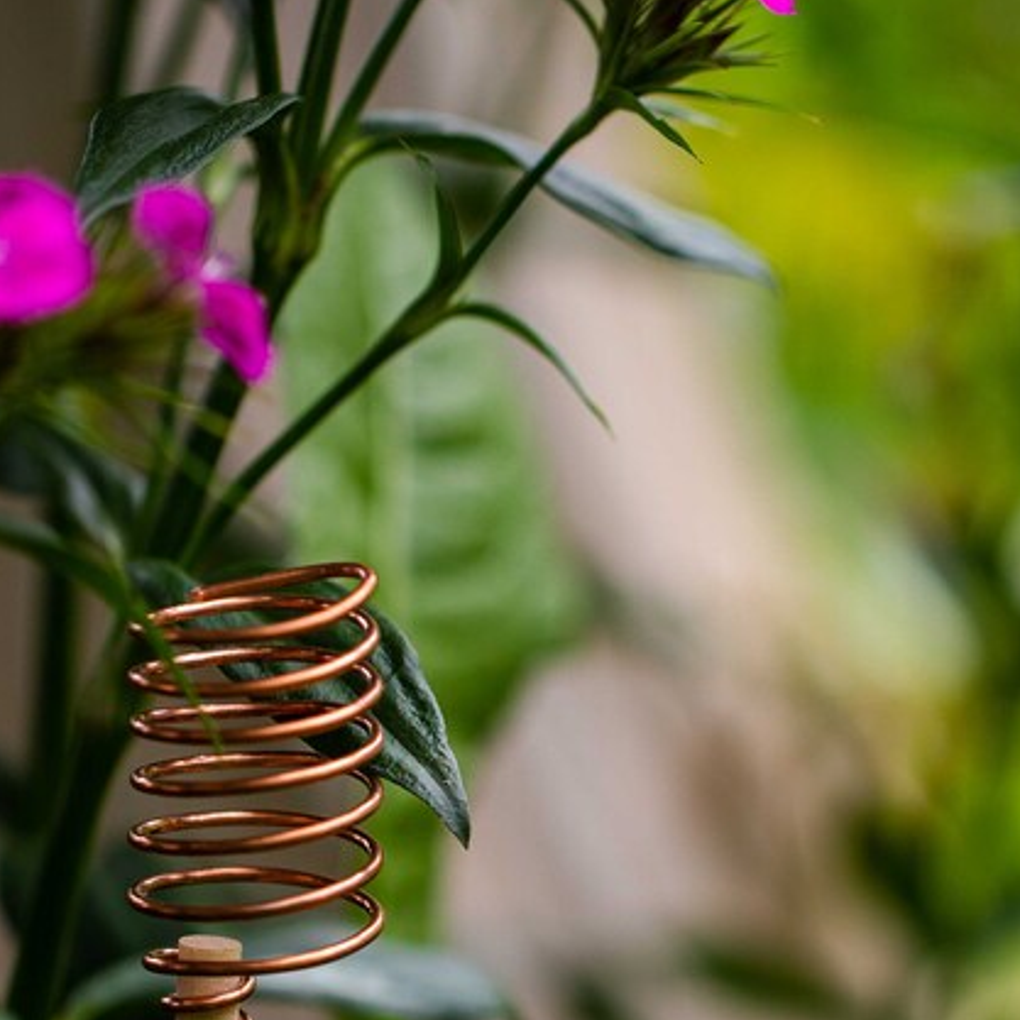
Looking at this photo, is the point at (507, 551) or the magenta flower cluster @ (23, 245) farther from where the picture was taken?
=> The point at (507, 551)
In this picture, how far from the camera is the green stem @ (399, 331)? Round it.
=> About 42 cm
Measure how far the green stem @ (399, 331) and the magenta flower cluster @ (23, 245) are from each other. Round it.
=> About 6 cm
